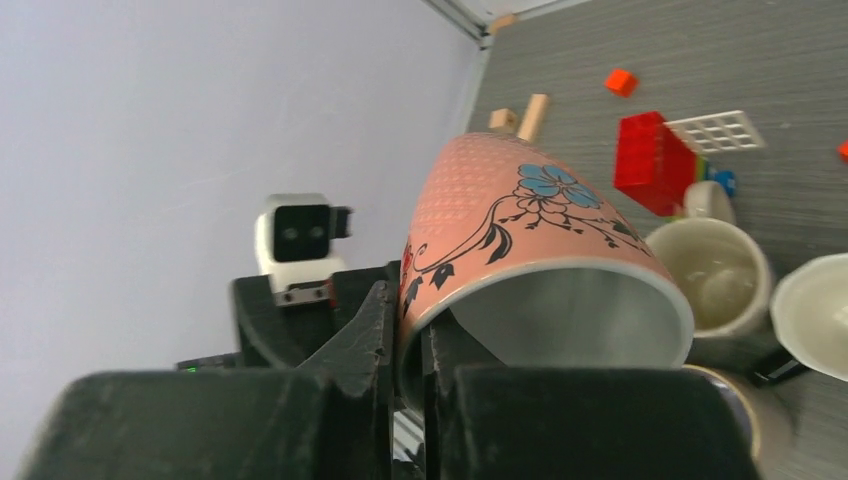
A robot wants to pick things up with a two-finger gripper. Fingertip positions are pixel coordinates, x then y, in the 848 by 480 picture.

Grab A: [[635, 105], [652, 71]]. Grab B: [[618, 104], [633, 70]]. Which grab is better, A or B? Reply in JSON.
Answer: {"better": "B", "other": "misses"}

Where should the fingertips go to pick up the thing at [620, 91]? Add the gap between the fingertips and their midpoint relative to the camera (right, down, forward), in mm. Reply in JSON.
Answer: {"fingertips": [[613, 102], [634, 70]], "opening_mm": 46, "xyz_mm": [268, -207, 562]}

